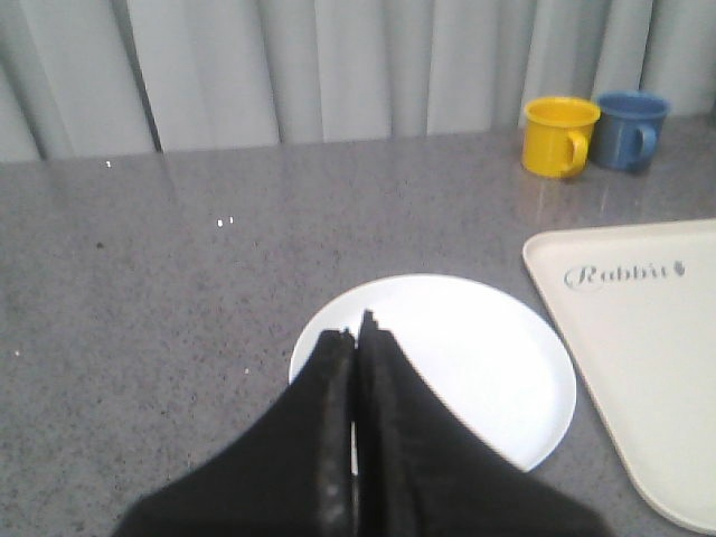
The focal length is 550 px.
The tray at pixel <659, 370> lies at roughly 14.5 in from the camera.
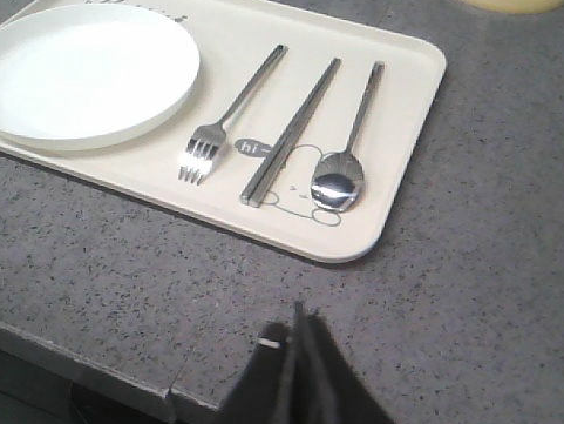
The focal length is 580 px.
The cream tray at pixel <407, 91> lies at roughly 19.3 in from the camera.
